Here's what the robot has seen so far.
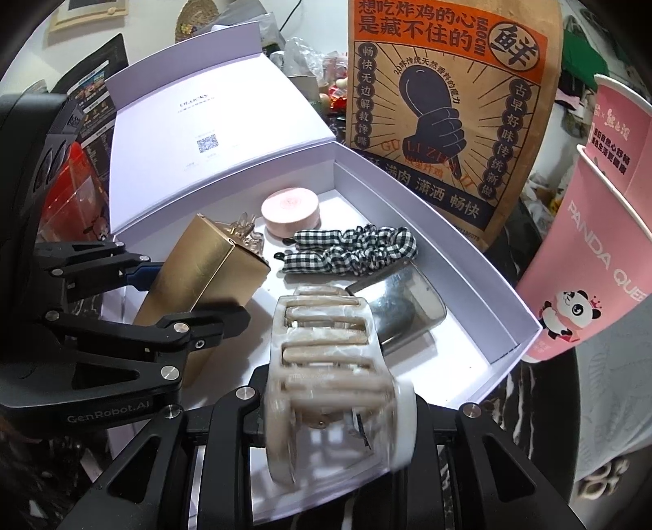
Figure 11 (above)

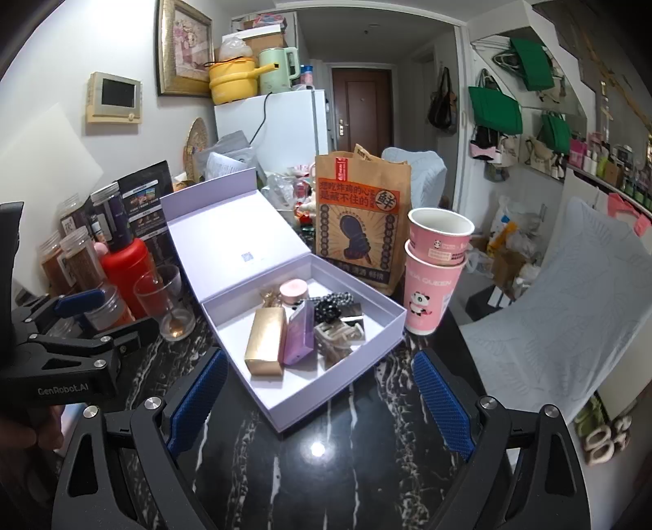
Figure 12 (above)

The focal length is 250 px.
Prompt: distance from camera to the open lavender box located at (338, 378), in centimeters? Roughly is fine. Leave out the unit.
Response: 28

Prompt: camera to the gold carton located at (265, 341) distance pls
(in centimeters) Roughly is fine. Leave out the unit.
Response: 32

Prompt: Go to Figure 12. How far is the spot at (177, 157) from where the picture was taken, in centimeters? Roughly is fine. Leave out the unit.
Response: 80

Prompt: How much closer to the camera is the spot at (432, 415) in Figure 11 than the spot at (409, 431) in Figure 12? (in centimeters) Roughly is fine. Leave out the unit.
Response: 18

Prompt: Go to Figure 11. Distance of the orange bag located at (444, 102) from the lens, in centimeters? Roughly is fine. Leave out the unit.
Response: 13

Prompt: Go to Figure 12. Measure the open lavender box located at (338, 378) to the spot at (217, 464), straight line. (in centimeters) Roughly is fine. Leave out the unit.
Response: 18

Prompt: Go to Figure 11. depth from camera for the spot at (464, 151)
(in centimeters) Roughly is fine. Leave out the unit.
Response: 14

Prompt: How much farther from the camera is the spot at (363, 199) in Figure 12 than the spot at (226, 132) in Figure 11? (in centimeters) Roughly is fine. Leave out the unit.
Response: 18

